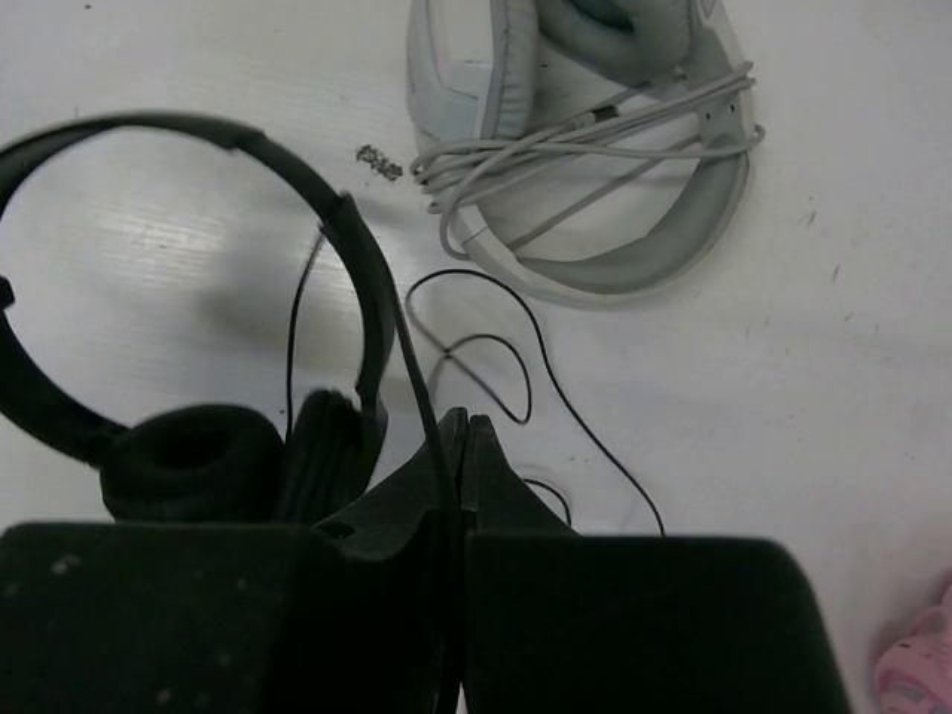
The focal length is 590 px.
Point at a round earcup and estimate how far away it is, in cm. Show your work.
Position in the image: (194, 464)
Endpoints: (103, 463), (280, 463)
Size in the image = 280 - 103 = 177 px
Actual size: about 6.6 cm
Depth = focal length * actual size / size in the image = 590 * 6.6 / 177 = 22.0 cm
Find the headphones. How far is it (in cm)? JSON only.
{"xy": [470, 48], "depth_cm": 24.9}
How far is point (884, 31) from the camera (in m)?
0.346
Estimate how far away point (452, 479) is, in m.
0.099
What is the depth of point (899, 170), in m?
0.353
